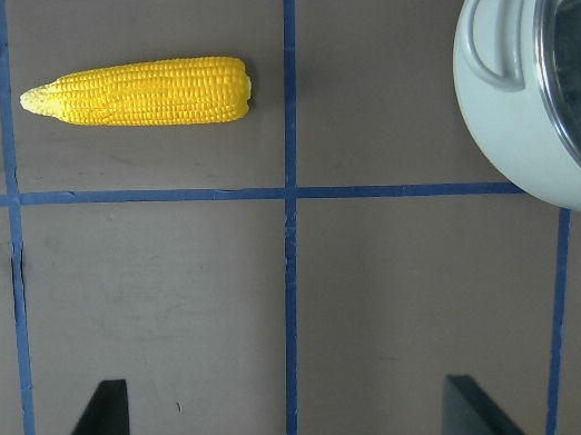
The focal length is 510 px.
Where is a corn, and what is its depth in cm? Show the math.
Position in the image: (185, 90)
Endpoints: (21, 101), (249, 87)
Span in pixels = sqrt((249 - 21)^2 + (101 - 87)^2) = 228 px
Actual span: about 18.2 cm
Distance = focal length * actual span / span in pixels = 510 * 18.2 / 228 = 40.7 cm
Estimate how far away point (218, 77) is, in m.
0.391
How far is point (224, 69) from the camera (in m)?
0.393
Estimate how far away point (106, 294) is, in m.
0.456
